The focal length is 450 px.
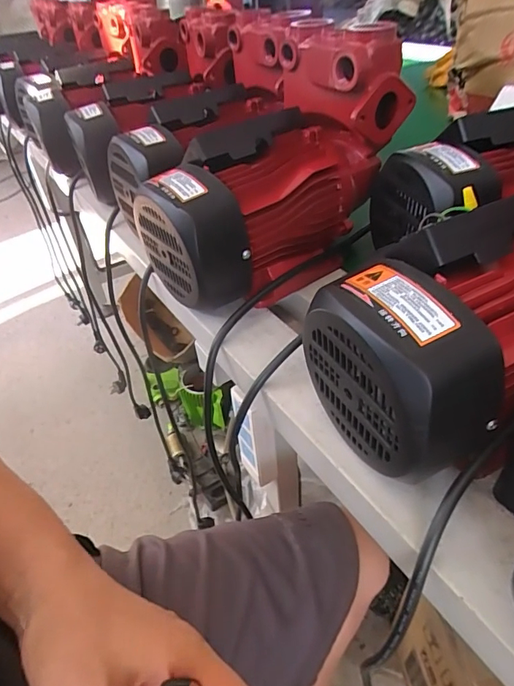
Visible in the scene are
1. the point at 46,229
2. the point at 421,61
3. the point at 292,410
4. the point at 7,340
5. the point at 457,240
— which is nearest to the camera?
the point at 457,240

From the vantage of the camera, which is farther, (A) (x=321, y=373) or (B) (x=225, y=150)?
(B) (x=225, y=150)

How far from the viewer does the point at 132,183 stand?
0.483m

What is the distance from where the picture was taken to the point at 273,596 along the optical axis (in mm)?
421

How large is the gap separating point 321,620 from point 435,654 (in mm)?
317

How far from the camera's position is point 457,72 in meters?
0.678

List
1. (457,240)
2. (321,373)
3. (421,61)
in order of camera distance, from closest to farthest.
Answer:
(457,240) < (321,373) < (421,61)

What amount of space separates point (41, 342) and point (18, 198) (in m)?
1.343

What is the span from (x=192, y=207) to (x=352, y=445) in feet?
0.718

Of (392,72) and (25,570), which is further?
(392,72)

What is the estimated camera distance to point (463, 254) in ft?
0.812

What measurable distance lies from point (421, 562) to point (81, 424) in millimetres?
1198

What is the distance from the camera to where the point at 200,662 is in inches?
9.51

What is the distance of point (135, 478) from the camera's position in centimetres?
114.8

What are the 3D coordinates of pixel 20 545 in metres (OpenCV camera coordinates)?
(-0.145, 0.124, 0.274)

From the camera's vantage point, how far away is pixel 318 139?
0.426m

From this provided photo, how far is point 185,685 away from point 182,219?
303mm

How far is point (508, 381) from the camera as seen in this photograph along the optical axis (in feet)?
0.773

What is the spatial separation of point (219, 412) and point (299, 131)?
83.9 centimetres

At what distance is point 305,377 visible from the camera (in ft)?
1.197

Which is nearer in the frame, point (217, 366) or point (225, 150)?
point (225, 150)

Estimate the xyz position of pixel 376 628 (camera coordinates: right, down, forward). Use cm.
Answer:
(23.0, 54.9, 85.9)

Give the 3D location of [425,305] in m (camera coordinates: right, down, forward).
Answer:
(0.086, -0.019, 0.228)
